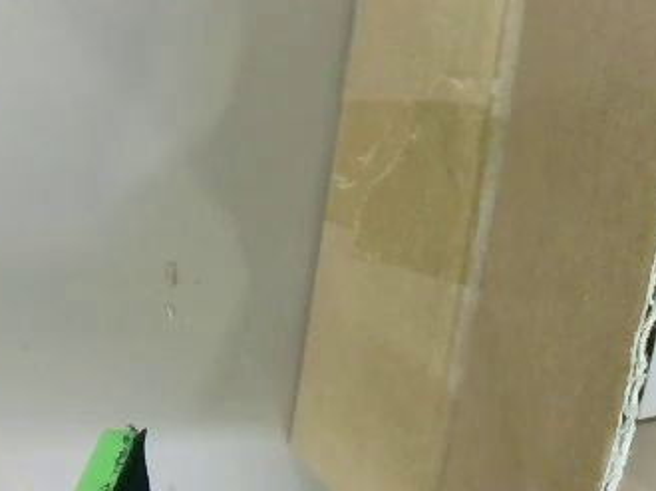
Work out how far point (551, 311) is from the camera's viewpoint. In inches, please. Roughly 6 in.
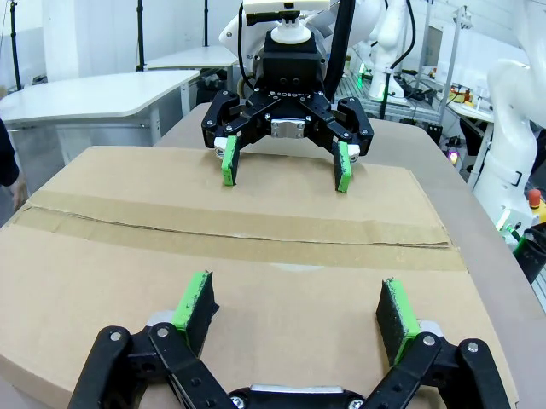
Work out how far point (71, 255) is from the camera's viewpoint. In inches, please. Roughly 6 in.
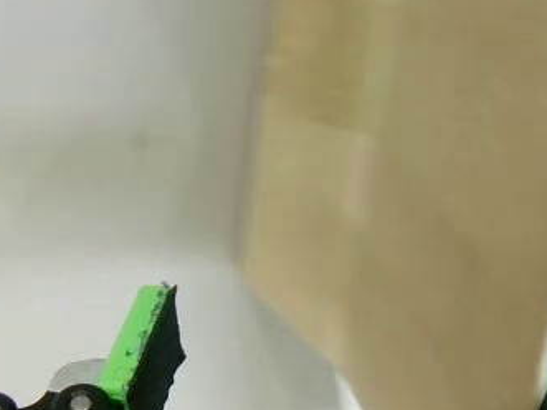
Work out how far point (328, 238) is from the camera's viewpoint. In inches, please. Roughly 9 in.
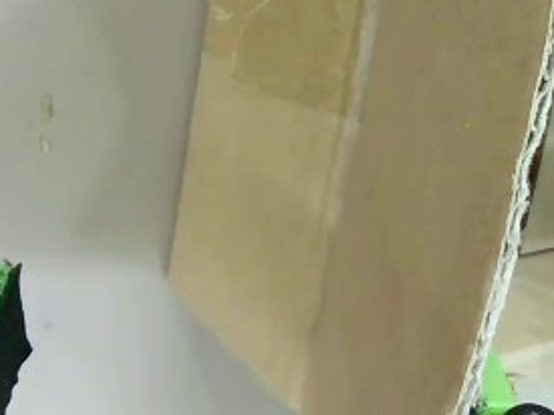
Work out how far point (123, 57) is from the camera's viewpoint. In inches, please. Roughly 11 in.
